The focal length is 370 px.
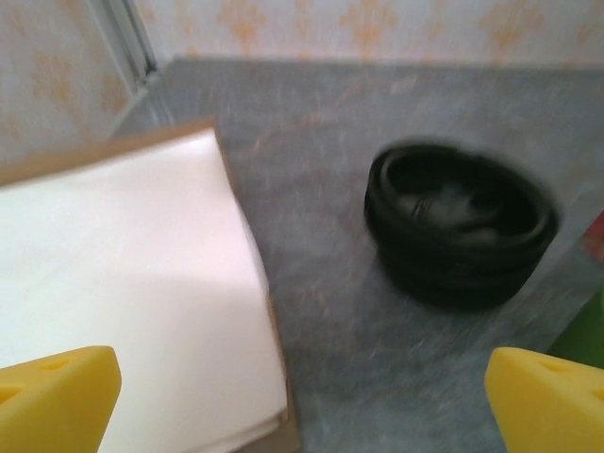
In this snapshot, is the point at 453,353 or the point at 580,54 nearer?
the point at 453,353

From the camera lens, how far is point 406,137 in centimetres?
32.5

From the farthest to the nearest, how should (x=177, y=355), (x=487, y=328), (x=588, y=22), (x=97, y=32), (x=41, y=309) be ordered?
(x=97, y=32) > (x=588, y=22) > (x=487, y=328) > (x=41, y=309) > (x=177, y=355)

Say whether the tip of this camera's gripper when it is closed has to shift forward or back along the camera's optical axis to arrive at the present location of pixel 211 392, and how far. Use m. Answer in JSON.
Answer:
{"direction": "forward", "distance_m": 0.057}

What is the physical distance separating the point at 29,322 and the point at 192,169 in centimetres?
12.2

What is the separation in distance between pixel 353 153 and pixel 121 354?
0.753 feet

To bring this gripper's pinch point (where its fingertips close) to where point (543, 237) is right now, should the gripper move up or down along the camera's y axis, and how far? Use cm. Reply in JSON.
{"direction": "up", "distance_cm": 3.0}

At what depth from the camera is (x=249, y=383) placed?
15.0 centimetres

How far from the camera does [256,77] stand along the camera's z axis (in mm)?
407

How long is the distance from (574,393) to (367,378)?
14.4 cm

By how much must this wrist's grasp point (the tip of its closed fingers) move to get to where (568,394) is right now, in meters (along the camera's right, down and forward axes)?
(0.048, -0.004, -0.027)

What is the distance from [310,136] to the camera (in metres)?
0.335

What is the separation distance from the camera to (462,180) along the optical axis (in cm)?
21.4

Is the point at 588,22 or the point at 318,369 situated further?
the point at 588,22

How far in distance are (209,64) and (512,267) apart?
1.306 feet

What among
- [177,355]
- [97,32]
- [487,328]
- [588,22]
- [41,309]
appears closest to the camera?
[177,355]

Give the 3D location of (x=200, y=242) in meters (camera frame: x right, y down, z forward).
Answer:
(-0.054, 0.008, 0.208)

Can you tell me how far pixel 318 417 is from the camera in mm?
190

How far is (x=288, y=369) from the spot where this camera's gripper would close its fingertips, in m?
0.122

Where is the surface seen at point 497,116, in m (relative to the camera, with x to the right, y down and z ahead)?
(0.182, -0.101, 0.335)

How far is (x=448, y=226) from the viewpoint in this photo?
7.37 inches

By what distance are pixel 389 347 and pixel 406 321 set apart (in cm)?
2.0

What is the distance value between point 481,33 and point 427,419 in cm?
37.7

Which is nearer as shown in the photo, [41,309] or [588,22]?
[41,309]

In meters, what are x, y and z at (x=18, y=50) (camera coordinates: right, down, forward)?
(-0.256, -0.162, 0.338)

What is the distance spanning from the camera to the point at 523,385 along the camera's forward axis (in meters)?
0.080

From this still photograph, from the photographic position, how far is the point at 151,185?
0.792 feet
